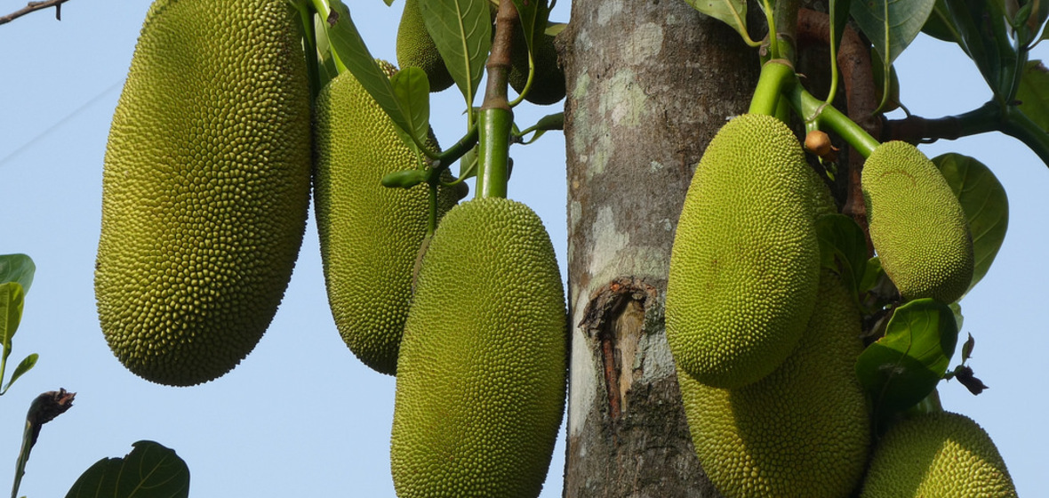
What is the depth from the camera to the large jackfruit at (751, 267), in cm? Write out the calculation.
Edge pixels: (763, 114), (731, 389)
Actual size across the view ≈ 28.6 cm
Apparent size = √((763 − 731)² + (389 − 114)²) = 277 px
Focal length ≈ 4940 px
Distance = focal length × actual size / apparent size = 4940 × 28.6 / 277 = 510.1 cm
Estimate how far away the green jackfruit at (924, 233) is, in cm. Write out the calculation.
Edge pixels: (884, 143), (948, 304)
Actual size across the view ≈ 18.1 cm
Apparent size = √((948 − 884)² + (304 − 143)²) = 173 px
Distance = focal length × actual size / apparent size = 4940 × 18.1 / 173 = 516.8 cm
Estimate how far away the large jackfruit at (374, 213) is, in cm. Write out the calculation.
Edge pixels: (353, 76), (378, 372)
Actual size across the view ≈ 33.7 cm
Apparent size = √((378 − 353)² + (372 − 76)²) = 297 px
Distance = focal length × actual size / apparent size = 4940 × 33.7 / 297 = 560.5 cm
